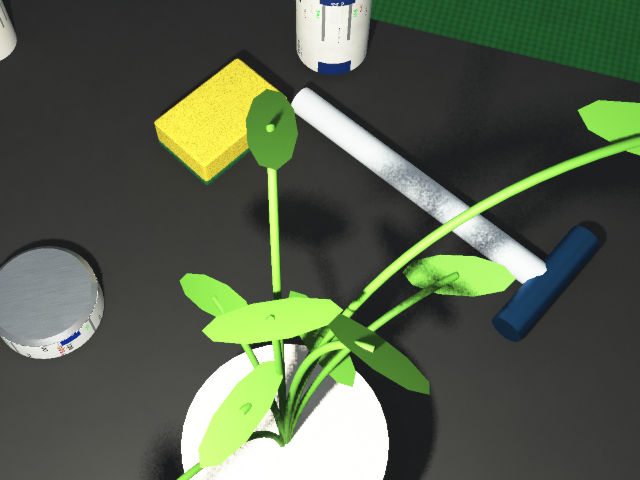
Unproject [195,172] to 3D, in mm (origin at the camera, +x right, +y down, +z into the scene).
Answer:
(-107, -58, 795)

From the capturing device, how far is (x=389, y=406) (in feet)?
2.321

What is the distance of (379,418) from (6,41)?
0.511 meters

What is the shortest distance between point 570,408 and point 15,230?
1.551ft

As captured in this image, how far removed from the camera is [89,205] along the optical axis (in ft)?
2.575

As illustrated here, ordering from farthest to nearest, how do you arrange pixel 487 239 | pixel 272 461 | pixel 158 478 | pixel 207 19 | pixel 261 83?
pixel 207 19 → pixel 261 83 → pixel 487 239 → pixel 158 478 → pixel 272 461

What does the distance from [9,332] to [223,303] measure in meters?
0.264

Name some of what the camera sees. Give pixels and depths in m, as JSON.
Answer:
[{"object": "sponge", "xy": [212, 122], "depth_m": 0.787}]

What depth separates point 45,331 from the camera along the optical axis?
0.694 m

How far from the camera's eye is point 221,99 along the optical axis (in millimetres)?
798

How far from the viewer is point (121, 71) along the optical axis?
851 millimetres

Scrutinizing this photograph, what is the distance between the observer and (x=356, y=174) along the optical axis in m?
0.804

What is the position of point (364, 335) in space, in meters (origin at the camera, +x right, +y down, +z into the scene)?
(0.019, 0.041, 0.394)

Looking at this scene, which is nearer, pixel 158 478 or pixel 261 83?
pixel 158 478

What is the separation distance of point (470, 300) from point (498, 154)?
14.6 cm

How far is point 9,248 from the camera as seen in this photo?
765 mm

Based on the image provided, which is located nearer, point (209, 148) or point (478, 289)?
point (478, 289)

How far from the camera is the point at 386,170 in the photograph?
78.2 centimetres
